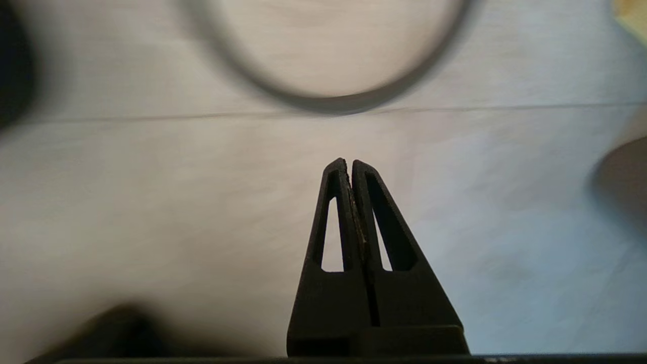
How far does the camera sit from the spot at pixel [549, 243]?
417 millimetres.

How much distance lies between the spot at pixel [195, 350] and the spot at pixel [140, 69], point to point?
465 millimetres.

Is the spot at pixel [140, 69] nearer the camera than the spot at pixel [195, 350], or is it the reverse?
The spot at pixel [140, 69].

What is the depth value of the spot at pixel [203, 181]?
384 millimetres.

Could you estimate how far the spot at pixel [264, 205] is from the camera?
399 millimetres.

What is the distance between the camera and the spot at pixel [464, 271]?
446 millimetres.

